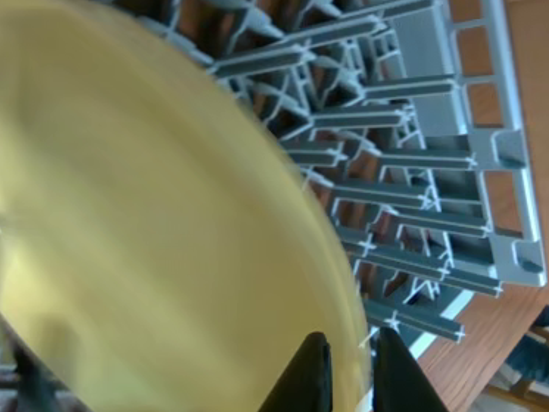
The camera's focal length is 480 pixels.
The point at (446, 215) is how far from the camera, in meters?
0.38 m

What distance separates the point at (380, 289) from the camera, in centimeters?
39 cm

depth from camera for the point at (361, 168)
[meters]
0.35 m

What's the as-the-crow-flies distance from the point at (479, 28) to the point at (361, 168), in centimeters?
13 cm

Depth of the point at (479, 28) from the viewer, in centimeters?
30 cm

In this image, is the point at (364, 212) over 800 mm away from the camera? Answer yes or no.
No

